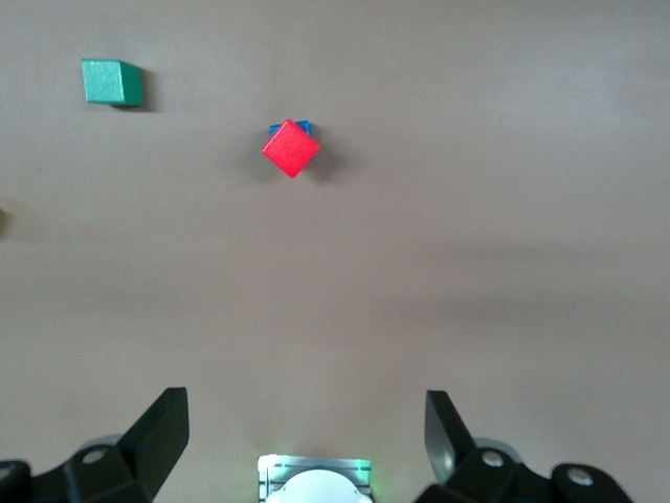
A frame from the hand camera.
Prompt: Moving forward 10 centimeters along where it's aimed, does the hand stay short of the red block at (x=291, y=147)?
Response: Yes.

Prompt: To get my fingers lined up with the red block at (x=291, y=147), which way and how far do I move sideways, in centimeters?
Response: 3.9 centimeters left.

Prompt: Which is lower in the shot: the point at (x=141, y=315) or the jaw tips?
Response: The jaw tips.

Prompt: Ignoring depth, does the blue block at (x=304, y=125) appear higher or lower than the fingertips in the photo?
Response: Higher.

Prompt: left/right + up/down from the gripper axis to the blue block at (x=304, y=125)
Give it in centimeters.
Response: 2.8 centimeters left and 18.0 centimeters up.

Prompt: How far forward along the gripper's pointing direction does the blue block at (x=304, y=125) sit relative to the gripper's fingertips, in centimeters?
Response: Around 37.1 centimeters.

